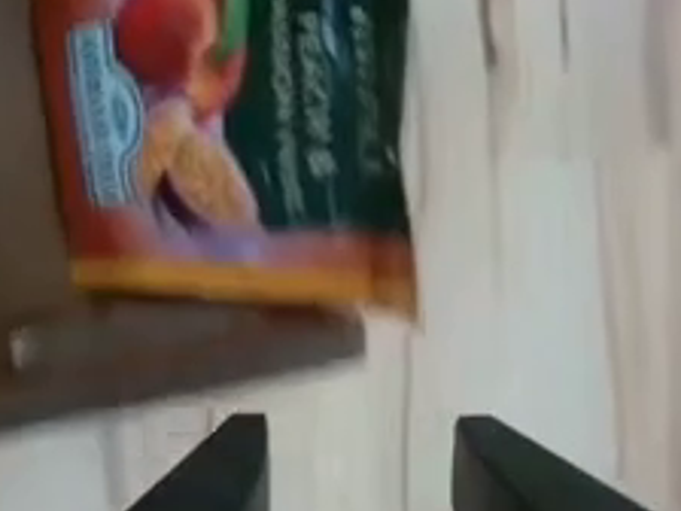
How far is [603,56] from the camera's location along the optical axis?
0.806 feet

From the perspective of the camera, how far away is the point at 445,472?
0.245 meters

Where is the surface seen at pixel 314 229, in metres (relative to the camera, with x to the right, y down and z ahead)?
(-0.004, -0.004, 0.155)

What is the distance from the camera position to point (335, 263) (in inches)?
6.10

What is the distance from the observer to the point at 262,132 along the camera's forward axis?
15.5cm

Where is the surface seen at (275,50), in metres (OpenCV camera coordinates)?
(-0.010, -0.031, 0.151)

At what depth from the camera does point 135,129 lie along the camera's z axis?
0.170 meters

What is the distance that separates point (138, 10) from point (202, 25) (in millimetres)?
15

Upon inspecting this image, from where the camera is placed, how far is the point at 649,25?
0.249m

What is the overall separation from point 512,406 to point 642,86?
85 millimetres

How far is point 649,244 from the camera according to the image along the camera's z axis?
0.259 metres

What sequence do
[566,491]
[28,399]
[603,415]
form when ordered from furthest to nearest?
[603,415] → [28,399] → [566,491]

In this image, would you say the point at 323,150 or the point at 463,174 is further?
the point at 463,174

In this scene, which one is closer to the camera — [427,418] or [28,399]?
[28,399]

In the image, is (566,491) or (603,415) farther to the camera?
(603,415)

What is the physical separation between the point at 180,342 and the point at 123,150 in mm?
42

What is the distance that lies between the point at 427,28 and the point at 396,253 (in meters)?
0.091

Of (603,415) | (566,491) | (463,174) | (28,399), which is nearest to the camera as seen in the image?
(566,491)

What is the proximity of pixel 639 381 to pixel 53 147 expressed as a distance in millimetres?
162

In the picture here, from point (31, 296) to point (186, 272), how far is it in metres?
0.045

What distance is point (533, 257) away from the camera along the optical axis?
0.808ft

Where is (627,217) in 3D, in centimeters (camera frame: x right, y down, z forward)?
(7.2, -0.9, 25.5)

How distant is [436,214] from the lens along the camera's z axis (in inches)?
9.23
